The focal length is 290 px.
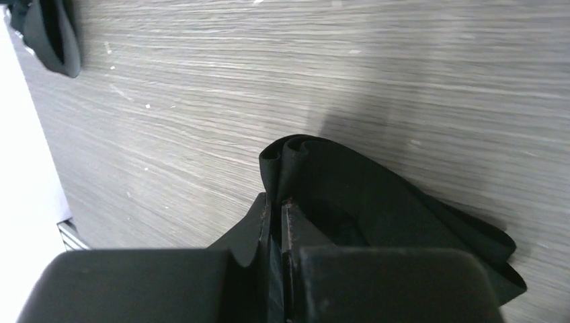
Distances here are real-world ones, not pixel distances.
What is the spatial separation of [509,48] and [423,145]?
51 mm

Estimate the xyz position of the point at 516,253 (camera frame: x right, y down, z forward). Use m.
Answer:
(0.111, 0.042, 0.136)

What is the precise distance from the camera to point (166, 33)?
0.216m

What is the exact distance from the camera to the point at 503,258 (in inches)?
5.35

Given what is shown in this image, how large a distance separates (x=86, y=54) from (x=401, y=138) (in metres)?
0.311

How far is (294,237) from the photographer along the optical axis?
88 mm

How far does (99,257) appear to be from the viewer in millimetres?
34

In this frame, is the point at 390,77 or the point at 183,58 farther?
the point at 183,58

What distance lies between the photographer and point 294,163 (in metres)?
0.138

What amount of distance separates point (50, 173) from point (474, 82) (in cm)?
66.3

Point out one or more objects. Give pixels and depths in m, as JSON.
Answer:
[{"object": "dark cloth", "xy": [47, 33], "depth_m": 0.256}]

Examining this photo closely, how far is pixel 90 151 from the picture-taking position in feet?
1.206

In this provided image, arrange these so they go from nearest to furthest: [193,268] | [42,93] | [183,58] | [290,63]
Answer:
1. [193,268]
2. [290,63]
3. [183,58]
4. [42,93]

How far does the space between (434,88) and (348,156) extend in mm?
53

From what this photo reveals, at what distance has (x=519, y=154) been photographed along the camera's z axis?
12.2cm

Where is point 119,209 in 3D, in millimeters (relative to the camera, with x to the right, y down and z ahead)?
(-212, 59, 380)

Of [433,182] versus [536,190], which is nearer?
[536,190]

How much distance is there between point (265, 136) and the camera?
0.647 ft
